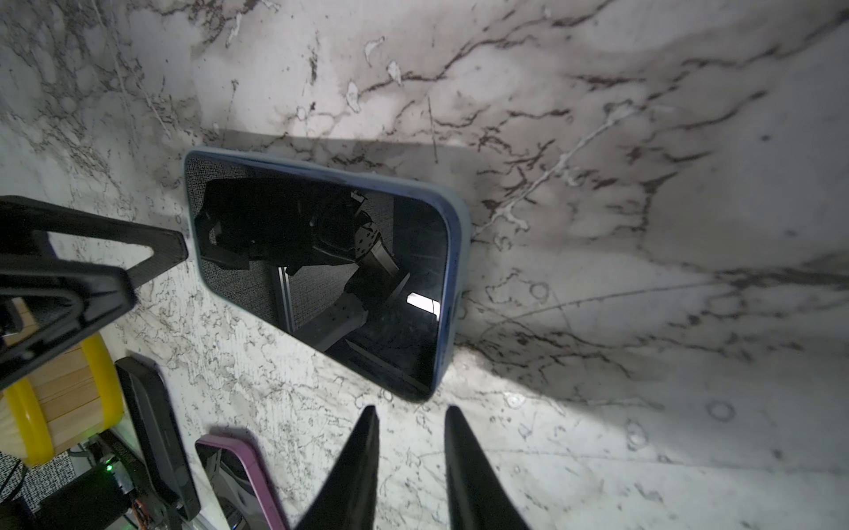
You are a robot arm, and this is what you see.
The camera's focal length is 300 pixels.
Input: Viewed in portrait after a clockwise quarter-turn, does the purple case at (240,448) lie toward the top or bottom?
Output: top
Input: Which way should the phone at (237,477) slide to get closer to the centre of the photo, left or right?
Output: right
